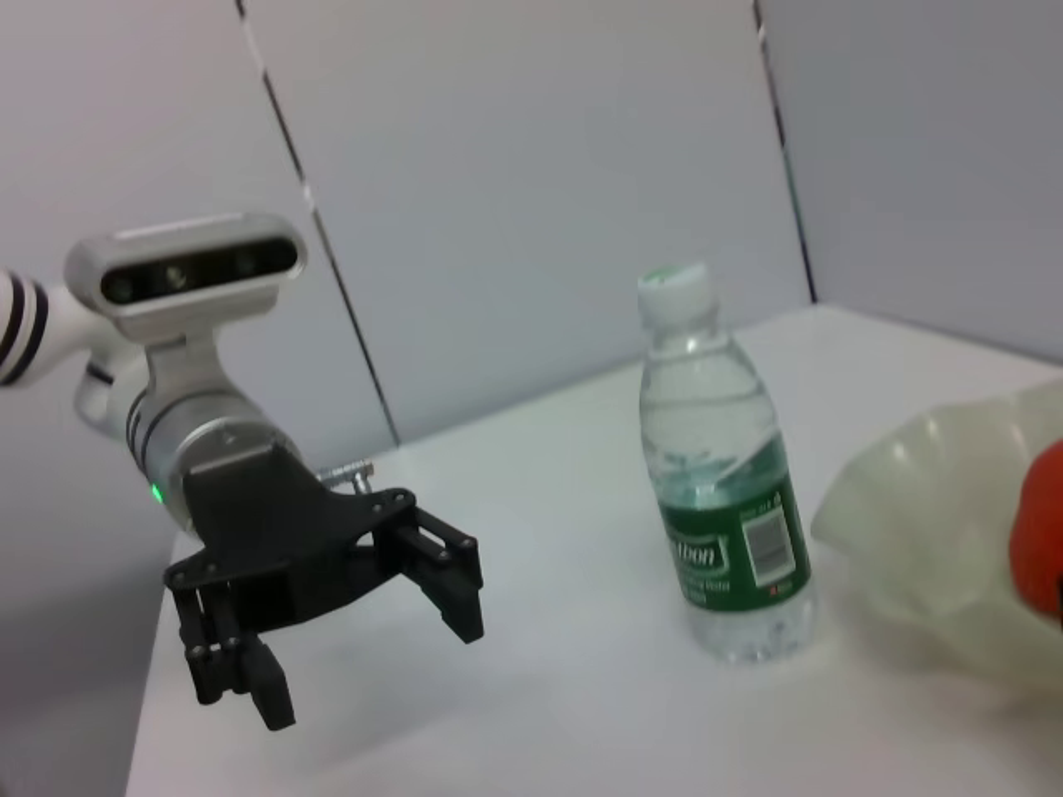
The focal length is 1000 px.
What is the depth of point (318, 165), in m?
0.796
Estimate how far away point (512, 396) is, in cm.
89.2
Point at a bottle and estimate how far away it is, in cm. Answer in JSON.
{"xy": [724, 497], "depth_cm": 41.1}
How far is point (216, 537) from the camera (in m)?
0.363
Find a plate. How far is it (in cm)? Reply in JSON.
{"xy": [947, 532], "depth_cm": 47.8}
